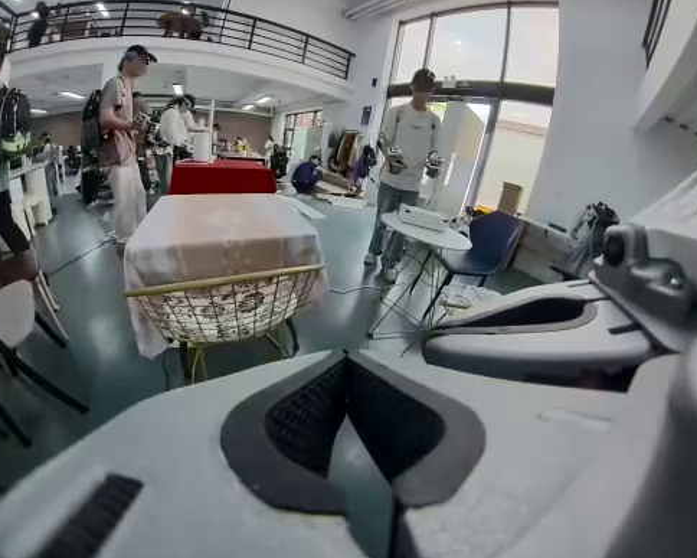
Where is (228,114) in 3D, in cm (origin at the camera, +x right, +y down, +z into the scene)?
(-331.4, -435.7, 440.6)

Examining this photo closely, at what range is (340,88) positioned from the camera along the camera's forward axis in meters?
3.891

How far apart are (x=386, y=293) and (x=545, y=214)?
2737 mm

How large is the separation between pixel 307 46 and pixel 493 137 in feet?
14.039

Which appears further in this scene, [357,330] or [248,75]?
[248,75]

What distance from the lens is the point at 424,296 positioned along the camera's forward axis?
70.92 inches

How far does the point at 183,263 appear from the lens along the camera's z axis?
0.558m

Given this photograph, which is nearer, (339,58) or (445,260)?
(445,260)

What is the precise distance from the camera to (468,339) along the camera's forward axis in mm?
94

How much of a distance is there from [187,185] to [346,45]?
5.484 m

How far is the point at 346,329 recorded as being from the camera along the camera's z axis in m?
1.333

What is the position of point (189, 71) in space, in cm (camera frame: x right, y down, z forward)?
(-308.2, -381.2, 240.3)

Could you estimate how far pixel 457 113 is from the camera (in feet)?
7.184

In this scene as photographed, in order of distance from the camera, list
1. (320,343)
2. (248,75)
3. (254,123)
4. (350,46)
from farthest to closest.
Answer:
(254,123), (350,46), (248,75), (320,343)

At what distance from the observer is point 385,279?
1894 mm

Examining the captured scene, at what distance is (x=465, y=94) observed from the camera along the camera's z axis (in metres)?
2.658

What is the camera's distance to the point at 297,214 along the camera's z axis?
92.4cm

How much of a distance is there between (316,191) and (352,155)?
1.357m

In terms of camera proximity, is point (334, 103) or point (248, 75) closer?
point (248, 75)

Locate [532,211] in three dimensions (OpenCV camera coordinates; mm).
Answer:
(2695, -897, 2518)

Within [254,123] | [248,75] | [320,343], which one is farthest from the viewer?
[254,123]

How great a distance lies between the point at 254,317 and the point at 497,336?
63.2cm

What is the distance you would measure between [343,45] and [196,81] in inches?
138.09
